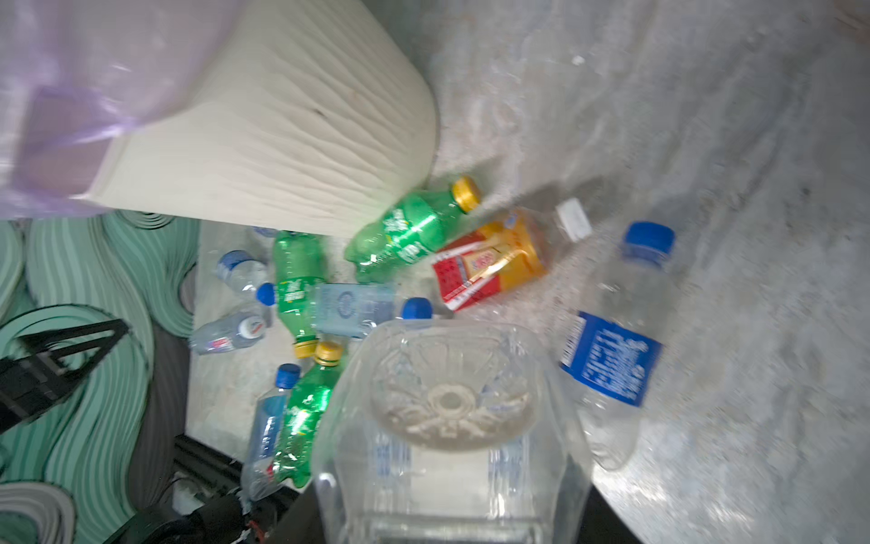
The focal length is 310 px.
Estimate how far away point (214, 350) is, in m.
0.51
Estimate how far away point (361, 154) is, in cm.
27.0
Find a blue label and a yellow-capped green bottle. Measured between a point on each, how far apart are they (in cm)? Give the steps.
Blue label: at (608, 357), depth ≈ 19.7 cm
Yellow-capped green bottle: at (415, 229), depth ≈ 29.1 cm
Offset in the image plane ≈ 16.0 cm
Depth offset = 29.1 - 19.7 = 9.4 cm
Distance = sqrt(offset in the image plane^2 + depth offset^2) = sqrt(16.0^2 + 9.4^2) = 18.6 cm
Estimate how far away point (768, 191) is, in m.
0.21
